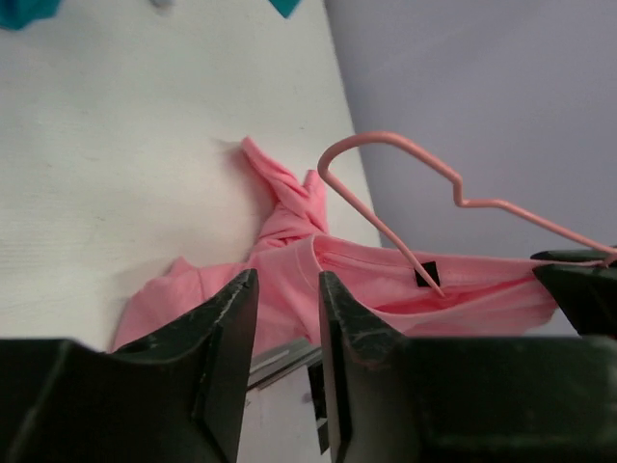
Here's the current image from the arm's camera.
Range to pixel (525, 192) (m)?

0.678m

Now find how far pixel (251, 310) is from pixel (378, 237). Report lengths in m.

0.677m

Need depth of pixel (603, 231) from the camera. Report lengths in m.

0.623m

What's the as-the-crow-flies distance from pixel (246, 257) to pixel (525, 192) (m)?

0.532m

the camera and pixel (285, 257) more than 0.51m apart? Return a boolean.

False

